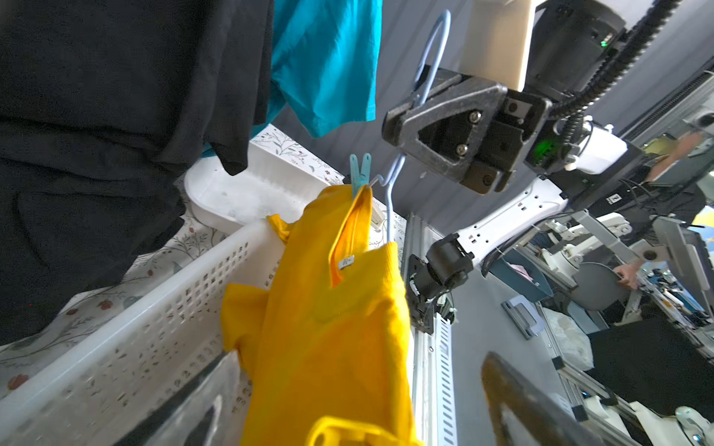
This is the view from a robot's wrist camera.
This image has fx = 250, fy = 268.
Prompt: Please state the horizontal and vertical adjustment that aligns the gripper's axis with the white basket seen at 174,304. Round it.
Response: Left by 0.17 m / down by 0.08 m.

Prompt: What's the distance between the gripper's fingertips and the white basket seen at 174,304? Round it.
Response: 0.22 m.

